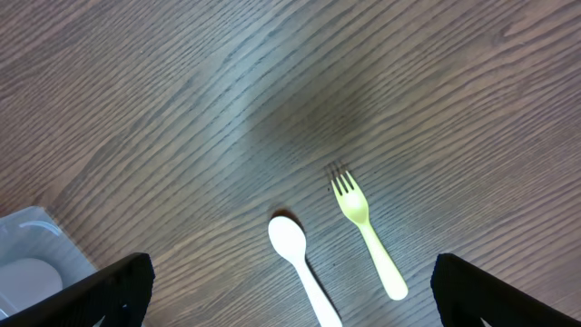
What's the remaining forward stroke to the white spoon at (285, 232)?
164 millimetres.
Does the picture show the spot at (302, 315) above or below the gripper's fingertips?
Below.
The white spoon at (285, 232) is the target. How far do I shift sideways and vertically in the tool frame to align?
4 millimetres to the left, 112 millimetres down.
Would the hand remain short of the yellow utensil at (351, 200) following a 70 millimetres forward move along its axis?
Yes.
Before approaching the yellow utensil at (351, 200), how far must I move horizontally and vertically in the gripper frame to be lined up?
60 millimetres to the right, 79 millimetres down.
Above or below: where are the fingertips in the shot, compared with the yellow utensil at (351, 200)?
Below.
